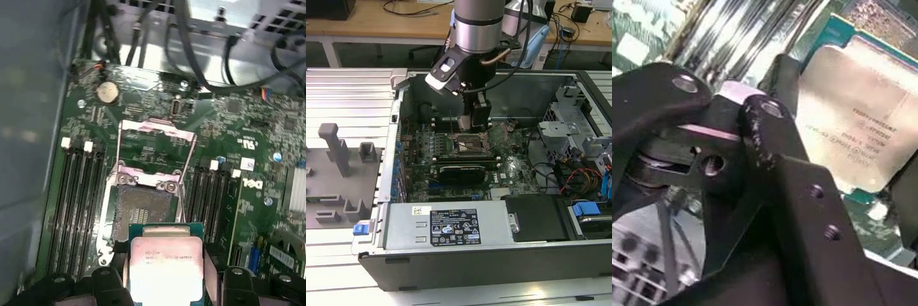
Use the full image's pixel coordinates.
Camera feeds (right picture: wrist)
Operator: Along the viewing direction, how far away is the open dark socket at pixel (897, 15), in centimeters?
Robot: Approximately 21.2cm.
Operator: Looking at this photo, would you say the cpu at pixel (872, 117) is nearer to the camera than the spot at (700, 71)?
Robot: Yes
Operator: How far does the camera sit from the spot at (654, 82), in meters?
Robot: Around 0.102m.
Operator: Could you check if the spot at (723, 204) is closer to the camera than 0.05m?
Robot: No
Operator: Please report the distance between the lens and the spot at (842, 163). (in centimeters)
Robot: That's 15.2cm.
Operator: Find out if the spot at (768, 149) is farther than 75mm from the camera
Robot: Yes
